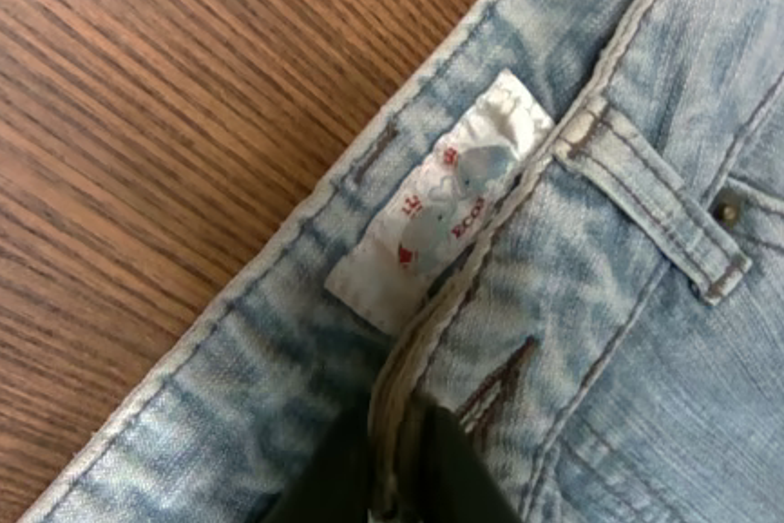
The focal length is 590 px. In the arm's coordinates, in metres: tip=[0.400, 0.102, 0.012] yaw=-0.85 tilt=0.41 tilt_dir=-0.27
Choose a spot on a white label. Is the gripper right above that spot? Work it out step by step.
White label: at (426, 225)
Where the gripper would land: (354, 367)
Gap right in the picture: about 0.015 m
Gap up in the picture: about 0.028 m
Picture right, in the arm's axes = (cos(yaw), sin(yaw)) = (cos(-0.85), sin(-0.85)) = (0.660, -0.751)
Picture up, in the arm's axes = (-sin(yaw), cos(yaw)) = (0.751, 0.660)
Move = gap right * picture right + gap up * picture up = 0.015 * (0.660, -0.751) + 0.028 * (0.751, 0.660) = (0.031, 0.007) m
Target = tip + move = (0.400, 0.102) + (0.031, 0.007) = (0.431, 0.109) m
Length of the move = sqrt(0.031^2 + 0.007^2) = 0.032 m
Lined up (within 0.02 m)? 0.032 >= 0.02, so no
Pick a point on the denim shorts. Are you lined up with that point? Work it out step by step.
Denim shorts: at (687, 335)
Where the gripper would land: (354, 367)
Gap right in the picture: about 0.086 m
Gap up in the picture: about -0.005 m (as if seen from straight overhead; perspective puts the point's pixel above the landing spot)
Picture right, in the arm's axes = (cos(yaw), sin(yaw)) = (cos(-0.85), sin(-0.85)) = (0.660, -0.751)
Picture up, in the arm's axes = (-sin(yaw), cos(yaw)) = (0.751, 0.660)
Move = gap right * picture right + gap up * picture up = 0.086 * (0.660, -0.751) + (-0.005) * (0.751, 0.660) = (0.053, -0.068) m
Target = tip + move = (0.400, 0.102) + (0.053, -0.068) = (0.453, 0.034) m
Length of the move = sqrt(0.053^2 + (-0.068)^2) = 0.086 m
Lined up (within 0.02 m)? 0.086 >= 0.02, so no
